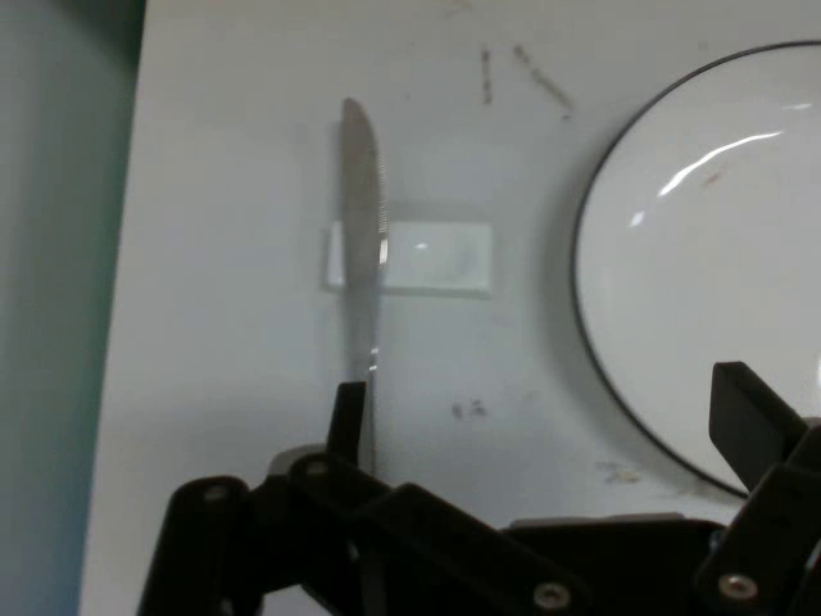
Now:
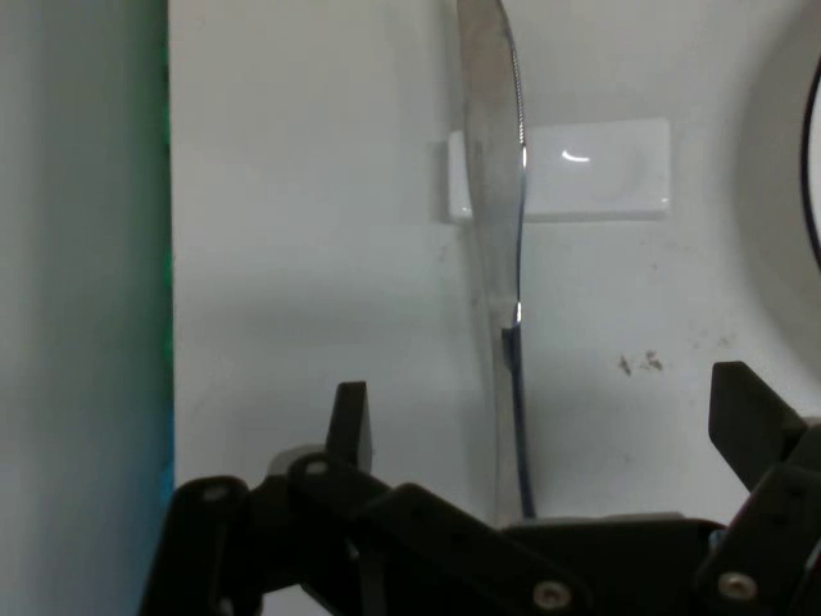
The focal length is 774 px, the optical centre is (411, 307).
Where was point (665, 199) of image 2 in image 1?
[486, 282]
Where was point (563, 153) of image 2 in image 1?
[414, 243]
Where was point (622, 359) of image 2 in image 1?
[456, 406]
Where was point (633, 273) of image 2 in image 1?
[466, 339]
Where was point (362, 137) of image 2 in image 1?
[269, 223]
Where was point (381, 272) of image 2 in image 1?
[274, 329]
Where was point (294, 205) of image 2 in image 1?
[210, 273]
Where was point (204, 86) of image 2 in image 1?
[151, 177]
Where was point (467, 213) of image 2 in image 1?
[341, 282]
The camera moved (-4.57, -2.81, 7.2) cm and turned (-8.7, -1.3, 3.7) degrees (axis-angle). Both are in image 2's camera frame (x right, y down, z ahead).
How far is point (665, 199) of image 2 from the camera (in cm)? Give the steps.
In image 1: (486, 282)
Lens distortion: small
With the camera's turn undone = (486, 282) rotated by (8.7, 1.3, -3.7) degrees = (500, 157)
Parallax in x = 500 - 665 = -165 px
Pixels from centre = 500 - 411 = 89 px
Depth = (focal length * move right - pixels from centre * move ahead) / parallax = (774 * (-4.57) - 89 * 7.2) / (-165) = (-3537.18 - 640.8) / (-165) = -4177.98 / (-165) = 25.3 cm
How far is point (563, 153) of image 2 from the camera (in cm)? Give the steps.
In image 1: (414, 243)
Lens distortion: small
With the camera's turn undone = (414, 243) rotated by (8.7, 1.3, -3.7) degrees = (424, 122)
Parallax in x = 424 - 563 = -139 px
Pixels from centre = 424 - 411 = 13 px
Depth = (focal length * move right - pixels from centre * move ahead) / parallax = (774 * (-4.57) - 13 * 7.2) / (-139) = (-3537.18 - 93.6) / (-139) = -3630.78 / (-139) = 26.1 cm
